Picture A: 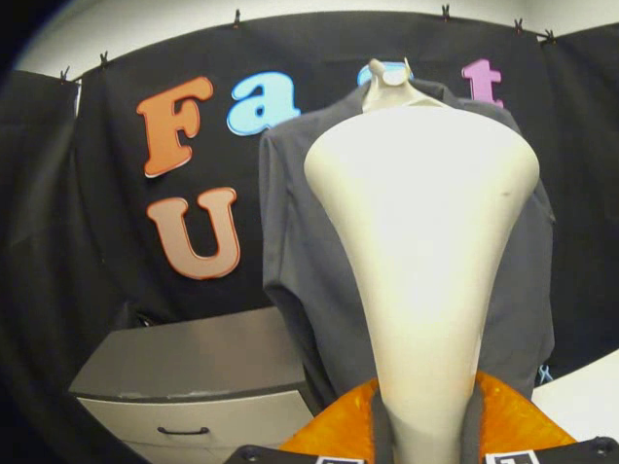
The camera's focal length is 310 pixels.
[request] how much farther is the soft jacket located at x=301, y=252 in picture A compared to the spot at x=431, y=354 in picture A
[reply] 0.299 meters.
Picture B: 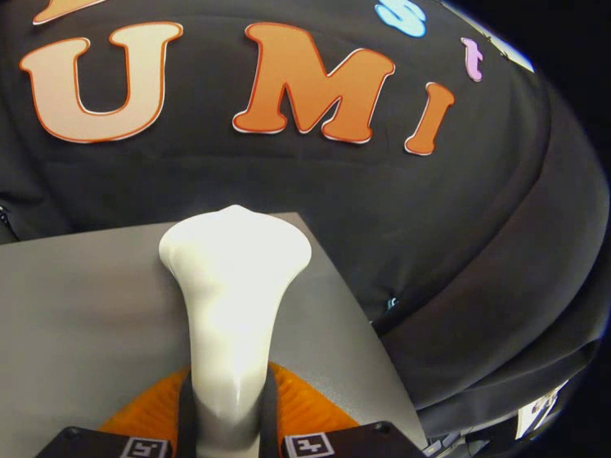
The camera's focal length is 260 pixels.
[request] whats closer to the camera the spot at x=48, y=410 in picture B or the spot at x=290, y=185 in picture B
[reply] The spot at x=48, y=410 in picture B.
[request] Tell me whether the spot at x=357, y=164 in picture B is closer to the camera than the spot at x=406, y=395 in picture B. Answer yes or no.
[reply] No.
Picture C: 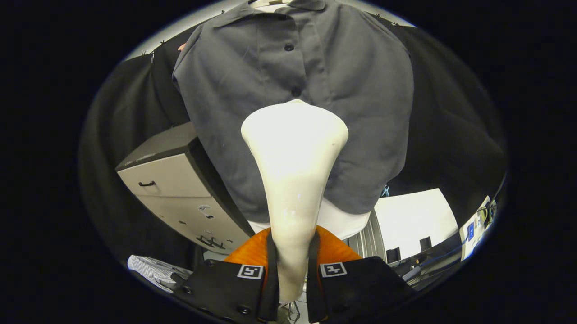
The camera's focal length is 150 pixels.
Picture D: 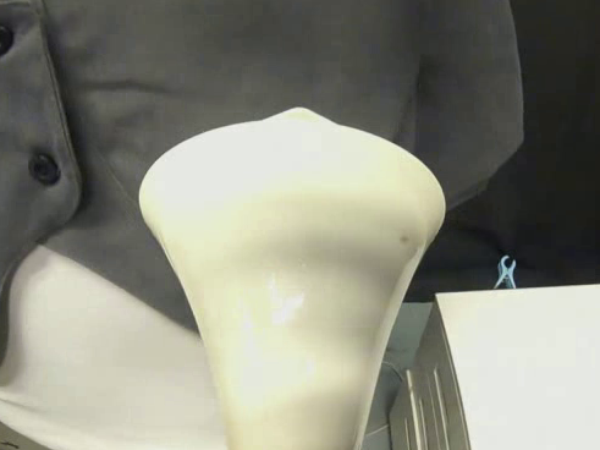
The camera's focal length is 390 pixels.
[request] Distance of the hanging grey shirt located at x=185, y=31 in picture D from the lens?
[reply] 0.147 meters.
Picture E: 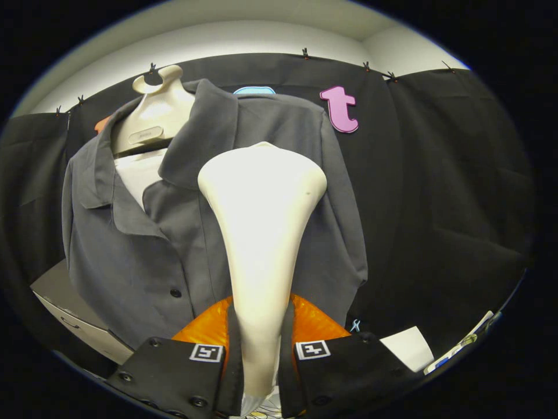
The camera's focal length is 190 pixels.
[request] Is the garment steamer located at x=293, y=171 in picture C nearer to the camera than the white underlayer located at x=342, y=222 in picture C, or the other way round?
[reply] The garment steamer.
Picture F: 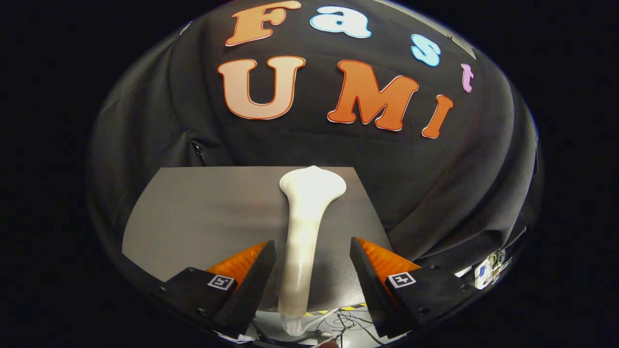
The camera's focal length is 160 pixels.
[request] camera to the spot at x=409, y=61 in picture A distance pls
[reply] 0.943 meters.
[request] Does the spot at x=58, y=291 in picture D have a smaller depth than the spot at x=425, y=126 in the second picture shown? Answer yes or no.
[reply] Yes.
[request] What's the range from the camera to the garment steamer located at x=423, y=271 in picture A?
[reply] 0.103 meters.
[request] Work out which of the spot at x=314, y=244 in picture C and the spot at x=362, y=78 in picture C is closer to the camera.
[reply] The spot at x=314, y=244 in picture C.
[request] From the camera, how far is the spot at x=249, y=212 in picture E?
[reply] 0.115 meters.
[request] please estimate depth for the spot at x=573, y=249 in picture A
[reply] 1.046 meters.
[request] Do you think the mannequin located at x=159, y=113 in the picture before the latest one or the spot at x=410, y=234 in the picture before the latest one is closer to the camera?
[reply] The mannequin located at x=159, y=113 in the picture before the latest one.
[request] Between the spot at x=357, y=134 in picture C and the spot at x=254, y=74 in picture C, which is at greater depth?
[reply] The spot at x=357, y=134 in picture C.
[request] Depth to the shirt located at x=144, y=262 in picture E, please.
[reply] 0.172 meters.
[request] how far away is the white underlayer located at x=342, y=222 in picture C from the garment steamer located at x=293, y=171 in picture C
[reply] 0.322 meters.
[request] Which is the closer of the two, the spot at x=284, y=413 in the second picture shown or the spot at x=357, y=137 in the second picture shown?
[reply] The spot at x=284, y=413 in the second picture shown.
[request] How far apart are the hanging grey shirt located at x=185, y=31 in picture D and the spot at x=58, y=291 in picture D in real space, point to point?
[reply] 0.186 meters.
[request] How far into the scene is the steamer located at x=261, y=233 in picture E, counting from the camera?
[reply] 0.112 meters.
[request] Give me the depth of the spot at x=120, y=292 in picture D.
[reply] 0.221 meters.
